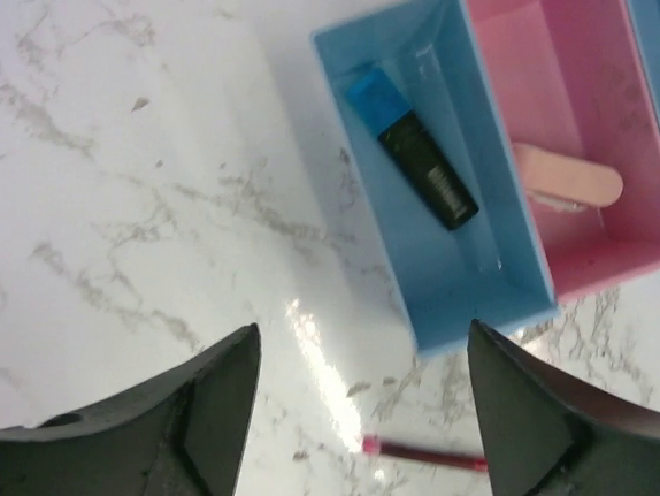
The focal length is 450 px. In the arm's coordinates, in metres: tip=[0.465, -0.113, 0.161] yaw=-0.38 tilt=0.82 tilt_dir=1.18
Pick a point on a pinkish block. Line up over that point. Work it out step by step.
Pinkish block: pixel (567, 182)
Where the gripper would land: (362, 293)
Gap right in the image ≈ 0.116 m
Gap up in the image ≈ 0.066 m
Image right, in the arm's axes = (cos(yaw), sin(yaw)) = (cos(-0.38), sin(-0.38)) = (0.929, -0.371)
Image up, in the arm's axes = (-sin(yaw), cos(yaw)) = (0.371, 0.929)
Move = gap right × image right + gap up × image up = 0.116 × (0.929, -0.371) + 0.066 × (0.371, 0.929) = (0.132, 0.018) m
New position = tip + move = (0.465, -0.113) + (0.132, 0.018) = (0.597, -0.095) m
Length of the move = √(0.132² + 0.018²) = 0.133 m
Lined up already (within 0.02 m)? 0.133 ≥ 0.02, so no
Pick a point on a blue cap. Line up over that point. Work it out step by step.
Blue cap: pixel (378, 100)
Where the gripper would land: (362, 293)
Gap right in the image ≈ 0.011 m
Gap up in the image ≈ 0.116 m
Image right, in the arm's axes = (cos(yaw), sin(yaw)) = (cos(-0.38), sin(-0.38)) = (0.929, -0.371)
Image up, in the arm's axes = (-sin(yaw), cos(yaw)) = (0.371, 0.929)
Move = gap right × image right + gap up × image up = 0.011 × (0.929, -0.371) + 0.116 × (0.371, 0.929) = (0.053, 0.104) m
New position = tip + move = (0.465, -0.113) + (0.053, 0.104) = (0.518, -0.009) m
Length of the move = √(0.053² + 0.104²) = 0.117 m
Lined up already (within 0.02 m)? 0.117 ≥ 0.02, so no
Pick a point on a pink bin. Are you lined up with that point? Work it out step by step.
Pink bin: pixel (591, 69)
Where the gripper would land: (362, 293)
Gap right in the image ≈ 0.130 m
Gap up in the image ≈ 0.128 m
Image right, in the arm's axes = (cos(yaw), sin(yaw)) = (cos(-0.38), sin(-0.38)) = (0.929, -0.371)
Image up, in the arm's axes = (-sin(yaw), cos(yaw)) = (0.371, 0.929)
Move = gap right × image right + gap up × image up = 0.130 × (0.929, -0.371) + 0.128 × (0.371, 0.929) = (0.168, 0.071) m
New position = tip + move = (0.465, -0.113) + (0.168, 0.071) = (0.633, -0.042) m
Length of the move = √(0.168² + 0.071²) = 0.182 m
Lined up (within 0.02 m)? 0.182 ≥ 0.02, so no
